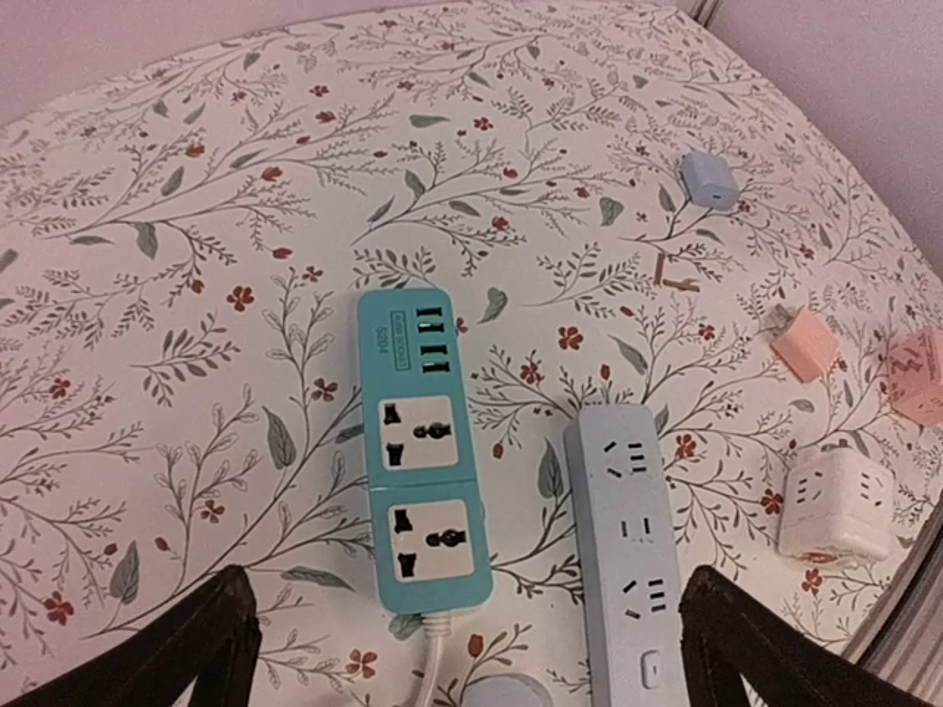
> Quick one: tapping the white adapter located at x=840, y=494 to move it farther from the teal power strip located at x=433, y=560. left or right side, as seen in the image?
Left
> Compared with the teal power strip located at x=433, y=560, which side edge of the frame is the grey-blue power strip located at x=613, y=457 closer to, right or left?
Right
> If you reflected this image in a mirror held along its side edge, would the reflection show the grey-blue power strip located at x=613, y=457 to the right or left of the white adapter?
Right
